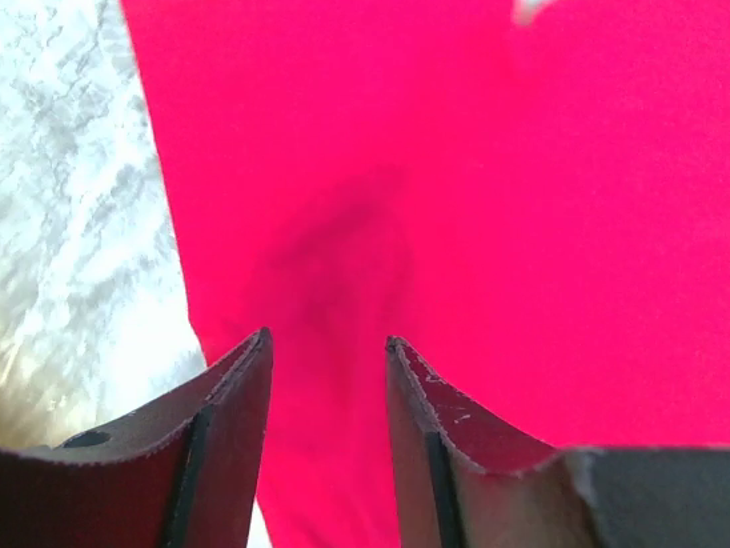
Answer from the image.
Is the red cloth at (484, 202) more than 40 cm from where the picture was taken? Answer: no
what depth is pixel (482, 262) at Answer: It's 25.4 cm away.
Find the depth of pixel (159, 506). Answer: Estimated at 6.2 cm.
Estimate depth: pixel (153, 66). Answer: Somewhere near 22.8 cm.
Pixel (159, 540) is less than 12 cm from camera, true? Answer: yes
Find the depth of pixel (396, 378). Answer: The depth is 12.0 cm.
